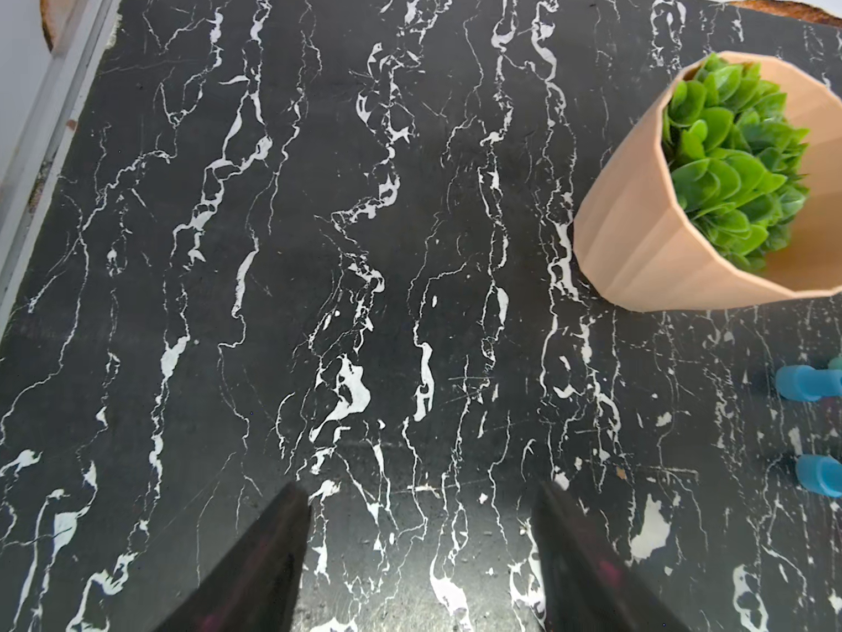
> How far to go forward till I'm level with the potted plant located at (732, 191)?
It's 0.128 m.
